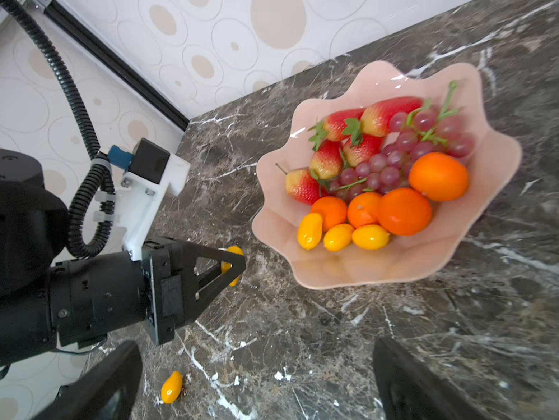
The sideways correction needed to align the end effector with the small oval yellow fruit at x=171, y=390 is 4.8 inches left.
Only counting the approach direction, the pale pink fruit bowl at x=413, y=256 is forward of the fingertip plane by 4.0 inches.
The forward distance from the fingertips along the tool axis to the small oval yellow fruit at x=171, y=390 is 5.5 inches.
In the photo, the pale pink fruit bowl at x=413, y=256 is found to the right of the gripper.
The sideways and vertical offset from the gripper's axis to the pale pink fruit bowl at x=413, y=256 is 5.2 inches right and 1.4 inches down.
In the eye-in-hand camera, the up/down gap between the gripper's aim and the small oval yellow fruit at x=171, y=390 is 10.9 inches down.
